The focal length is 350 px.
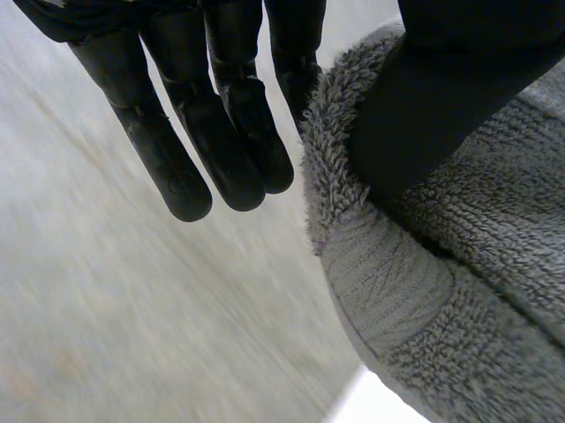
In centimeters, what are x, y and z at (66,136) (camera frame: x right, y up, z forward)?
(-41.7, 15.1, 66.1)

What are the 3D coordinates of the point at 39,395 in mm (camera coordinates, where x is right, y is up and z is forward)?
(-369, -274, 519)

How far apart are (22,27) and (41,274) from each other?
0.517m

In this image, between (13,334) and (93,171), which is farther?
(93,171)

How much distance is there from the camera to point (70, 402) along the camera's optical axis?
530mm

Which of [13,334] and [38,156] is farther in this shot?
[38,156]

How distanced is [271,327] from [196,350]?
0.148m

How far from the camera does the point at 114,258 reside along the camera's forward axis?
0.620m

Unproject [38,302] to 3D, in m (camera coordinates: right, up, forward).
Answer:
(-0.397, -0.144, 0.557)

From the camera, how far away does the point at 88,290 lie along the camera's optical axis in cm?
58.8

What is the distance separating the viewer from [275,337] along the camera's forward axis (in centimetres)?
67.8

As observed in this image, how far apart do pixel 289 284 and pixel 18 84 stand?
0.660 m

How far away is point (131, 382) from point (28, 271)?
9.85 inches

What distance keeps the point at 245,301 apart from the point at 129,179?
33.2cm

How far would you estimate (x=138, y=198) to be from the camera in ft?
2.200

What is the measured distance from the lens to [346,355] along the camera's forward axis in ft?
2.356

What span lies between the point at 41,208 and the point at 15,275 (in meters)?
0.120

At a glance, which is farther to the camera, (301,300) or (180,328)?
(301,300)

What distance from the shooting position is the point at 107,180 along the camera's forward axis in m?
0.661

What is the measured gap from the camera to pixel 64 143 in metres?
0.656

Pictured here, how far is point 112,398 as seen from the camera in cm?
55.0
